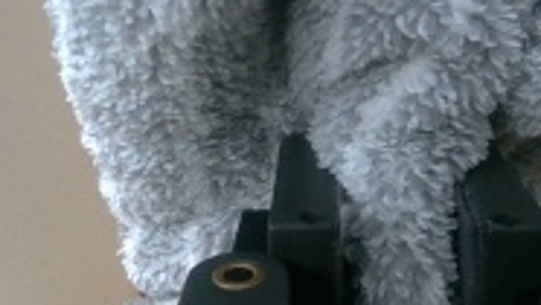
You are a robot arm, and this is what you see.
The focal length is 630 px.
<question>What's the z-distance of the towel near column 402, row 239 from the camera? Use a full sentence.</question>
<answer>The camera is separated from the towel near column 402, row 239 by 8.0 cm.</answer>
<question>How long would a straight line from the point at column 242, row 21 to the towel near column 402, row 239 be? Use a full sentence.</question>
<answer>The 3D distance between the point at column 242, row 21 and the towel near column 402, row 239 comes to 3.6 cm.</answer>
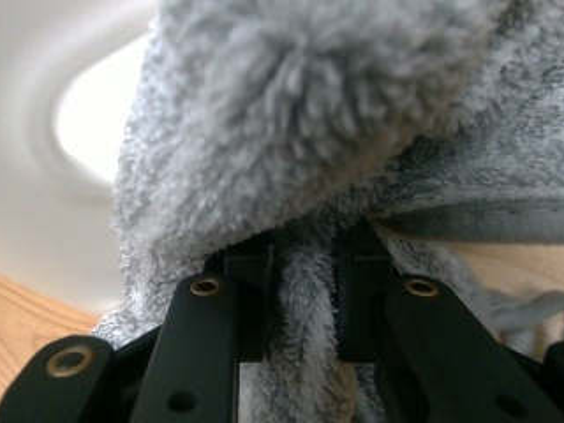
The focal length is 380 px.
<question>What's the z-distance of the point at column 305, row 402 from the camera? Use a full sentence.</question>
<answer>The camera is separated from the point at column 305, row 402 by 8.1 cm.</answer>
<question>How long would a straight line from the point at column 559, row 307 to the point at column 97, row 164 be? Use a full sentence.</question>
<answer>The 3D distance between the point at column 559, row 307 and the point at column 97, row 164 comes to 22.0 cm.</answer>
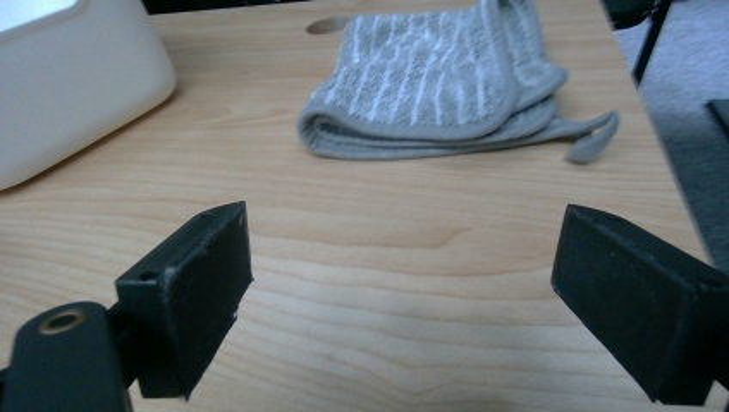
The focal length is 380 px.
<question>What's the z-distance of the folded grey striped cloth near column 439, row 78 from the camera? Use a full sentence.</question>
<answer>The camera is separated from the folded grey striped cloth near column 439, row 78 by 22.4 cm.</answer>
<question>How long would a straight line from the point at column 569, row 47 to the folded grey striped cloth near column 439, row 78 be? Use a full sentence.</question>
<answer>The 3D distance between the point at column 569, row 47 and the folded grey striped cloth near column 439, row 78 comes to 12.4 cm.</answer>
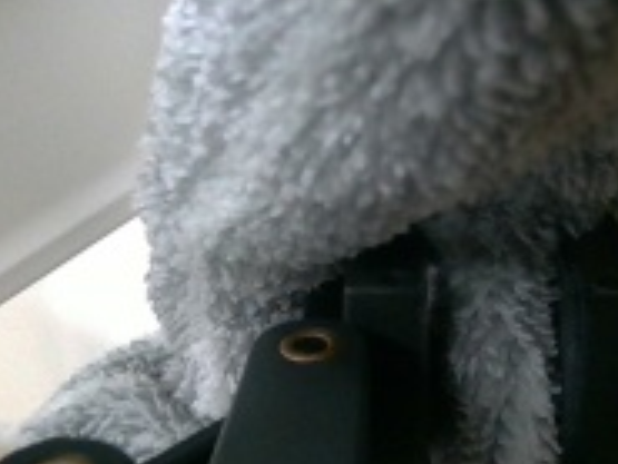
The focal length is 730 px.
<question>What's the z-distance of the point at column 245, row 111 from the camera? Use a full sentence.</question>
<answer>The camera is separated from the point at column 245, row 111 by 7.7 cm.</answer>
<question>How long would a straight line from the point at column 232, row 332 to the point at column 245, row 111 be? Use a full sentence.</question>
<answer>The 3D distance between the point at column 232, row 332 and the point at column 245, row 111 comes to 3.1 cm.</answer>
